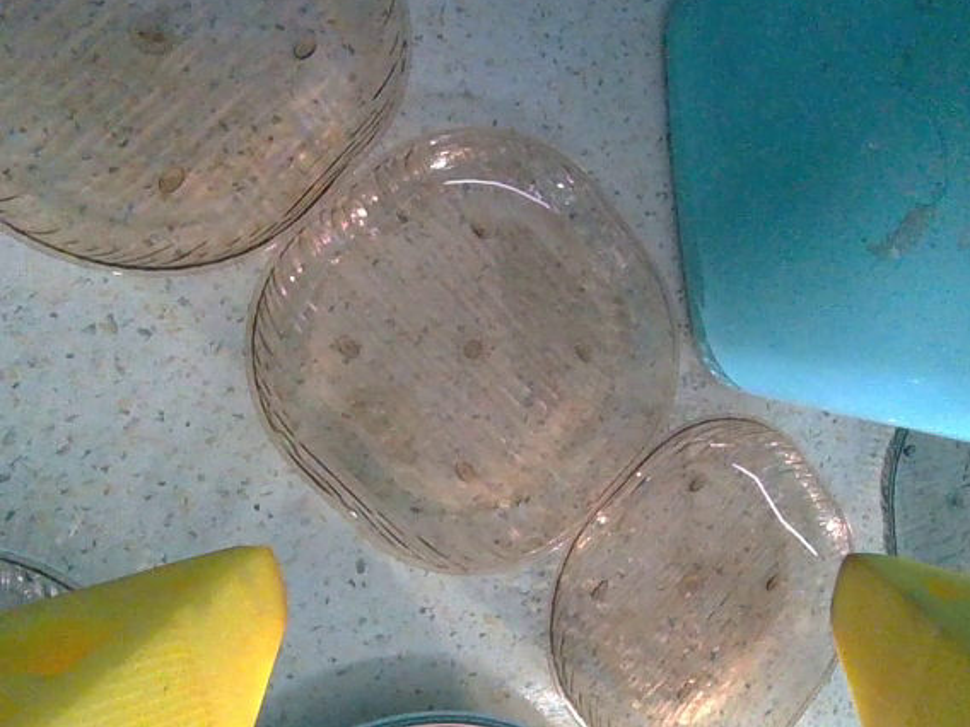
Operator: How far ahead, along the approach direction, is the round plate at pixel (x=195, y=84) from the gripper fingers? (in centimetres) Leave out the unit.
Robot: 15.6
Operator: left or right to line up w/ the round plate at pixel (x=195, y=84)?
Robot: left
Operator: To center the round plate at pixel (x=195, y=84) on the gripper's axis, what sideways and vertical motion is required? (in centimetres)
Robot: left by 11.6, up by 5.1
